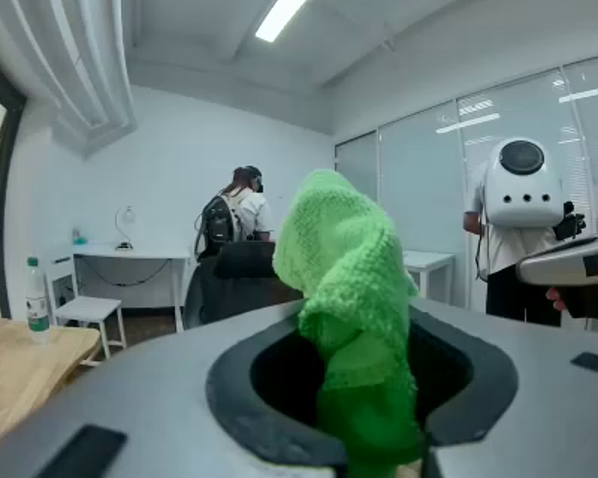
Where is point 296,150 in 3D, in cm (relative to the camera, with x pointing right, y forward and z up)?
(-7.1, 323.0, 131.0)

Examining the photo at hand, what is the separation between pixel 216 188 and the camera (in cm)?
273.1

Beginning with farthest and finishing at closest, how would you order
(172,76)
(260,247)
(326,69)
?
(326,69) → (172,76) → (260,247)

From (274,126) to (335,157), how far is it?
1144 mm

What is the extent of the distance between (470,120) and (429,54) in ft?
3.546

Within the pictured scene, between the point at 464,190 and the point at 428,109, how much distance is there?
1.066 metres

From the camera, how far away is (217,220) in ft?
4.979

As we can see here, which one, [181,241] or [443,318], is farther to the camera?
[181,241]

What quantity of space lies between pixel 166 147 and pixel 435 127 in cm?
309.3

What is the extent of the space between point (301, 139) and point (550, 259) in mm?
3495

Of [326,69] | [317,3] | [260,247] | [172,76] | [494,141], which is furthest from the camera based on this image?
[326,69]

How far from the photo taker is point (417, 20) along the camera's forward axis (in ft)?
5.441

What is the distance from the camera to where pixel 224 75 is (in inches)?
103.70

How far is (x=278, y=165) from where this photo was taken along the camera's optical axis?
3115mm

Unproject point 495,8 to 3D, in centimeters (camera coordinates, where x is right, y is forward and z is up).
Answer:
(193.2, 97.0, 238.7)

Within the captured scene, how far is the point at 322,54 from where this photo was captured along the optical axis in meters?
2.630

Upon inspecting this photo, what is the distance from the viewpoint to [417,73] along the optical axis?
201.0 centimetres

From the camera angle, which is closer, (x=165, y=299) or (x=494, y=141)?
(x=494, y=141)

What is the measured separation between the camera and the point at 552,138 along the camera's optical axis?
3.243 feet

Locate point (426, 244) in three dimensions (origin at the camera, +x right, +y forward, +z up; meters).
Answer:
(1.384, 2.244, -0.105)

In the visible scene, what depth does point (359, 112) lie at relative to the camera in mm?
2950

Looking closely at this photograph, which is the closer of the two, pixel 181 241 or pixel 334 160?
pixel 181 241

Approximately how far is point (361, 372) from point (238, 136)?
10.364 feet
